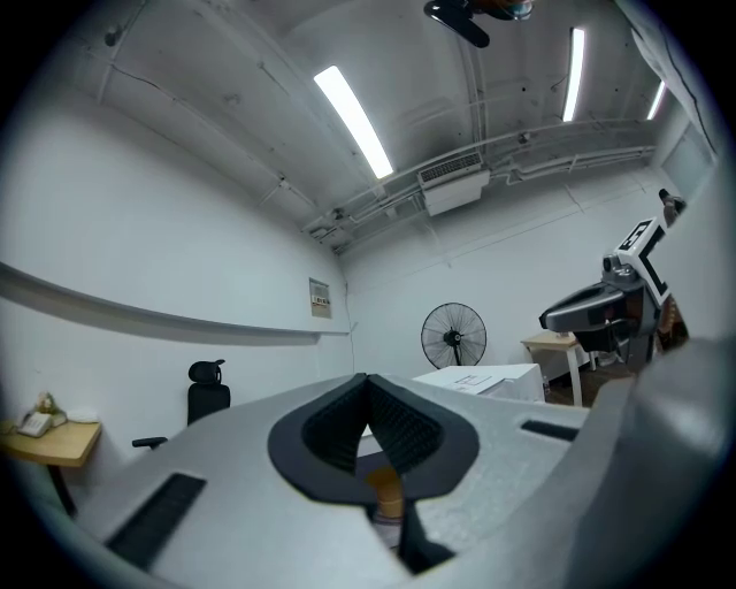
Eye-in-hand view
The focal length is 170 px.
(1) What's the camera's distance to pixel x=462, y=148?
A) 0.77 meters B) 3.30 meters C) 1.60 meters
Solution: C)
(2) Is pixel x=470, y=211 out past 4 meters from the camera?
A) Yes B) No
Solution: B)
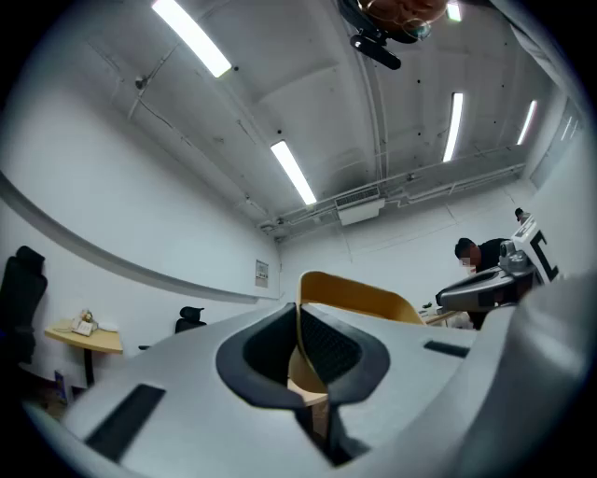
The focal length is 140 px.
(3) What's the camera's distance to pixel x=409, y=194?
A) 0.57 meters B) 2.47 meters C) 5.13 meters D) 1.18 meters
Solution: B)
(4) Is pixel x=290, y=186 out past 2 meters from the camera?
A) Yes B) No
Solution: A)
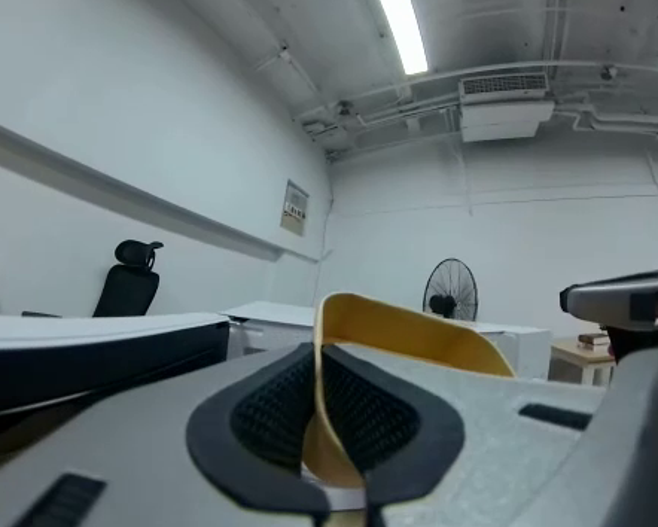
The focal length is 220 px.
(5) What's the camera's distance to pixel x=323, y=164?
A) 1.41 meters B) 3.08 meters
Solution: B)
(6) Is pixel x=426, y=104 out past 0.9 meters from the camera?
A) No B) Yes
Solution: B)
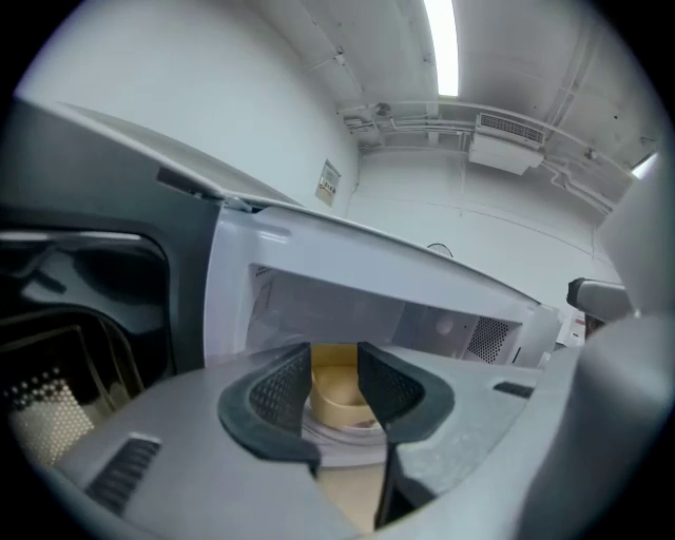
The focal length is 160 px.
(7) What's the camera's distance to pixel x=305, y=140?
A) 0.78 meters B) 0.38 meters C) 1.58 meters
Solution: C)
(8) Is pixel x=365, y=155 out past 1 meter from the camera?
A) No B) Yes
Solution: B)
